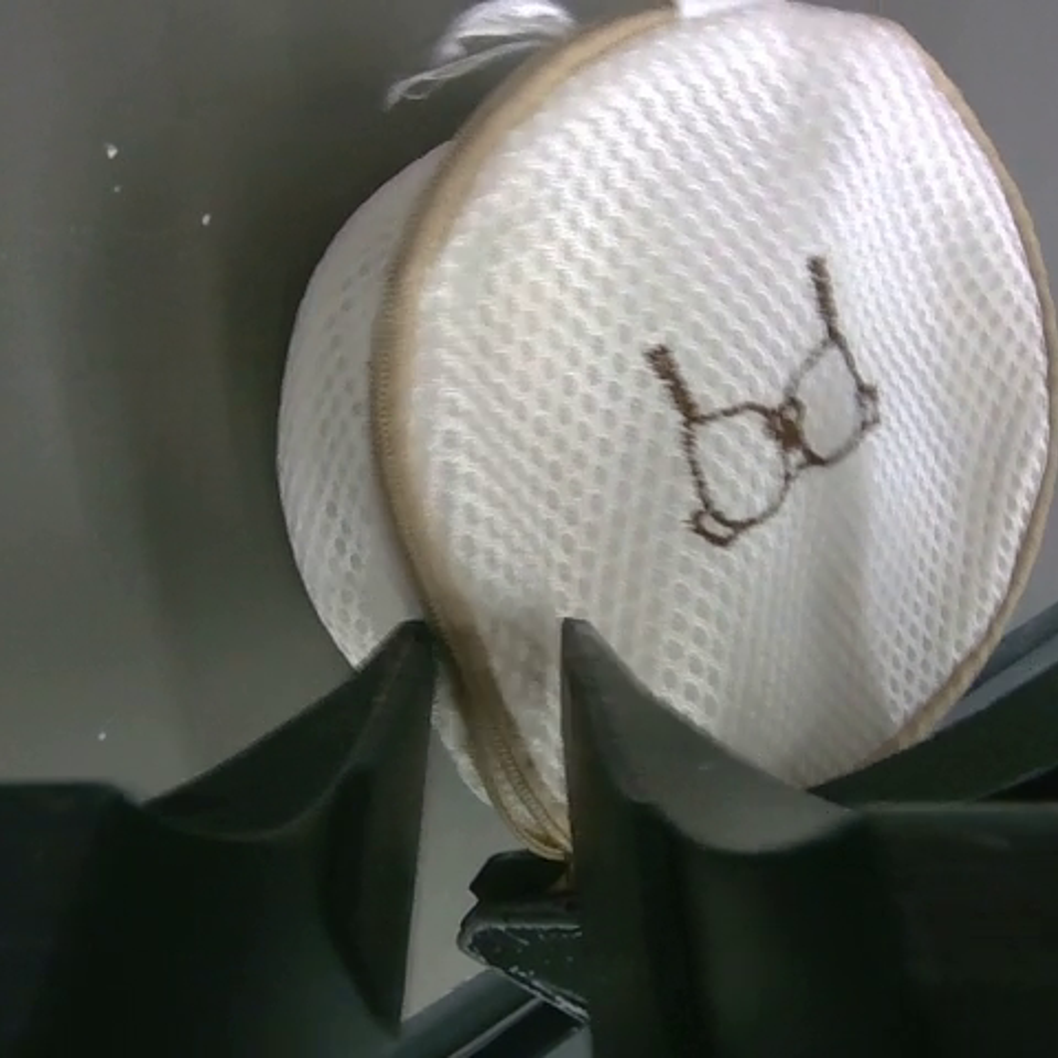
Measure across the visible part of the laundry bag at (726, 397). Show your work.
Real span ≈ 17.1 cm
Opposite edges: (290, 522), (1049, 306)
Span in the image = √((1049 − 290)² + (522 − 306)²) = 789 px
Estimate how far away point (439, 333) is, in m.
0.133
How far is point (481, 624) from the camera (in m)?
0.140
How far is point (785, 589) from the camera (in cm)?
17.0
